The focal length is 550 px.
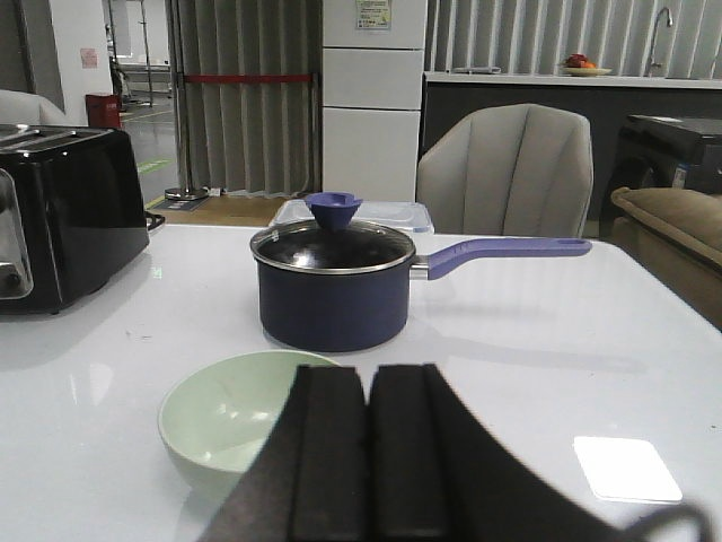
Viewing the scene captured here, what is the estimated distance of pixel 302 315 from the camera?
532mm

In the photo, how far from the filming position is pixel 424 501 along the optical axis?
0.260 ft

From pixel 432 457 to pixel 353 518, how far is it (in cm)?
1.9

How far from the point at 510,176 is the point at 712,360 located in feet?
3.80

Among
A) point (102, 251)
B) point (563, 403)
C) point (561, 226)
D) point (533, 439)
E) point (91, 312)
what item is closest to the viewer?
point (533, 439)

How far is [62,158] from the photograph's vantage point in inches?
23.54

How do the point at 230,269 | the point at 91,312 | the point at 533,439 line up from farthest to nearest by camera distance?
1. the point at 230,269
2. the point at 91,312
3. the point at 533,439

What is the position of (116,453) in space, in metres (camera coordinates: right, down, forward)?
(-0.175, 0.142, 0.408)

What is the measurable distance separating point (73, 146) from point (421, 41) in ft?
9.90

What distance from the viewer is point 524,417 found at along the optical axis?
461 millimetres

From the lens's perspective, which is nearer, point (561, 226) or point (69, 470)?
point (69, 470)

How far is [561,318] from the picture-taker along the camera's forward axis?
25.17 inches

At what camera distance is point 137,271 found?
74.6cm

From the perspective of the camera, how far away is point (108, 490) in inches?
14.69

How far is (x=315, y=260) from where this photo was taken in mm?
539

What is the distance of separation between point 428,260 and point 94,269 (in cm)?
39.0

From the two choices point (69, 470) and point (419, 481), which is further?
point (69, 470)

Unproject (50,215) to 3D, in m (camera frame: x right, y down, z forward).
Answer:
(-0.316, -0.044, 0.576)

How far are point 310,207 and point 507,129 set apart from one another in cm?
122.0

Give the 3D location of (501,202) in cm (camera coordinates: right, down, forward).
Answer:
(43.7, -16.7, 168.6)

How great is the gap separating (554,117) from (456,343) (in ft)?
3.95

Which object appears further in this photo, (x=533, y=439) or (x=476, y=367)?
(x=476, y=367)

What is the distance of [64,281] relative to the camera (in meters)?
0.60
